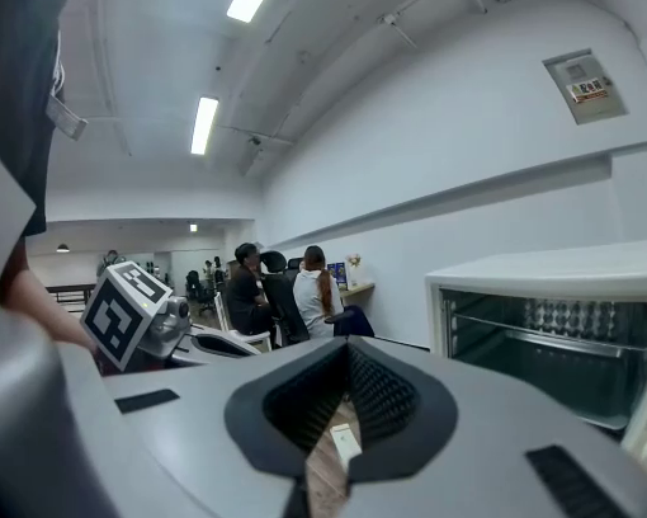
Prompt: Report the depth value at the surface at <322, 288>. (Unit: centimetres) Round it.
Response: 152 cm

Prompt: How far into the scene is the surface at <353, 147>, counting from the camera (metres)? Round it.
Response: 1.89 m

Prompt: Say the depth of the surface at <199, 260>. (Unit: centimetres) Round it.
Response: 492 cm

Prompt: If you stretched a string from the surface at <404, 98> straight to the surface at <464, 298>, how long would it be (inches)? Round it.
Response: 75 in

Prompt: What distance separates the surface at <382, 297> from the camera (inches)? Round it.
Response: 79 in

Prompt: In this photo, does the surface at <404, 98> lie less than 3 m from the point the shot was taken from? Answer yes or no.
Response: yes

